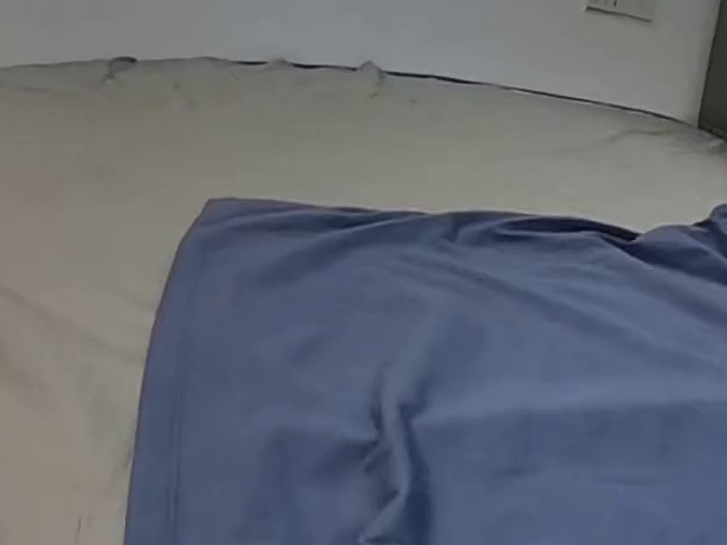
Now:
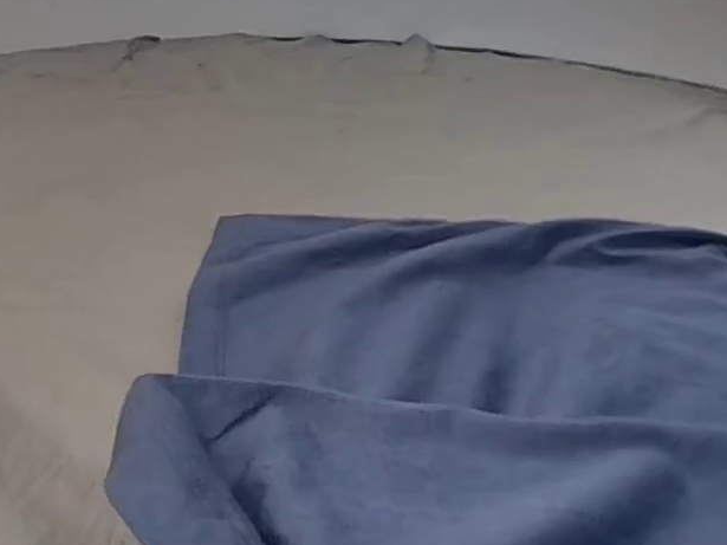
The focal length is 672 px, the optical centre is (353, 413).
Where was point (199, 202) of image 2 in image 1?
[182, 192]
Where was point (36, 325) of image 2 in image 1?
[70, 271]
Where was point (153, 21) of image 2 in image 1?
[130, 42]
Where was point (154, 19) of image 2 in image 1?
[131, 40]
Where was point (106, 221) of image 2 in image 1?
[114, 204]
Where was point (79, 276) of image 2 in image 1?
[99, 240]
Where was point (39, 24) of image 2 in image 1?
[25, 40]
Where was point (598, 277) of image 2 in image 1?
[493, 248]
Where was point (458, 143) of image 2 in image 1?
[396, 154]
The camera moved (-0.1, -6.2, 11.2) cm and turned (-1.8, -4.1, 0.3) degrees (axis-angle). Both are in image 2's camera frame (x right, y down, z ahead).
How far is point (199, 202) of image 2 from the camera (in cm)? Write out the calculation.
In image 1: (182, 192)
Lens distortion: too large to triangulate
Depth by eye ≈ 43.0 cm
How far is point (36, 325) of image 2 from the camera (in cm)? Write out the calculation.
In image 1: (70, 271)
Lens distortion: too large to triangulate
Depth by eye ≈ 30.2 cm
